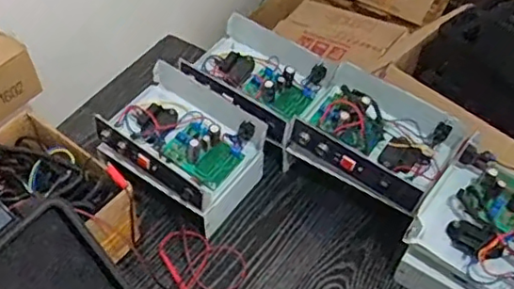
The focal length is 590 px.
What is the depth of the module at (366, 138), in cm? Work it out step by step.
Edges: (310, 104), (443, 172)
Real size ≈ 21.7 cm
Size in the image = sqrt((443 - 310)^2 + (172 - 104)^2) = 149 px
Distance from the camera = focal length * real size / size in the image = 590 * 21.7 / 149 = 85.9 cm
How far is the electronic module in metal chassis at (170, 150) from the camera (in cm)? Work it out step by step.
Edges: (95, 115), (227, 218)
Real size ≈ 24.9 cm
Size in the image = sqrt((227 - 95)^2 + (218 - 115)^2) = 167 px
Distance from the camera = focal length * real size / size in the image = 590 * 24.9 / 167 = 88.0 cm
